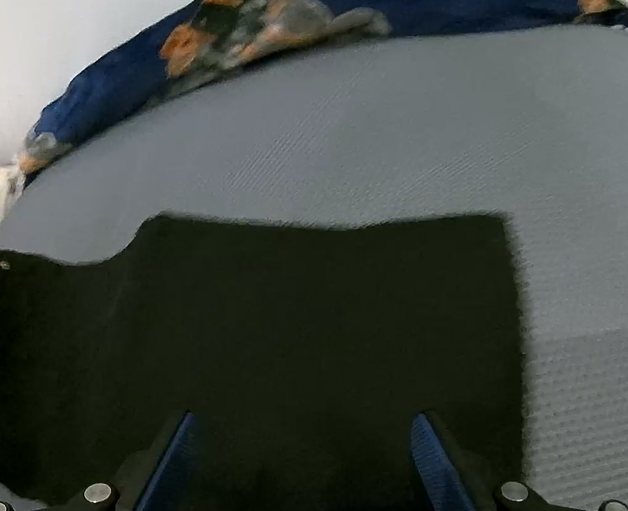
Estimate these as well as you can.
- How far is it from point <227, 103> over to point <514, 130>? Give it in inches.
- That's roughly 12.6 in.
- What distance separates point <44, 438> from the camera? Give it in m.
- The depth is 0.216 m.
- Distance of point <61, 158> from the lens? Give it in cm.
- The depth is 57.5 cm.
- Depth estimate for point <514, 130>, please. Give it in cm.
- The depth is 27.0 cm.
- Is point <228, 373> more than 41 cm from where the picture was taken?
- no
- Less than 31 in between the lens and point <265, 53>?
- yes
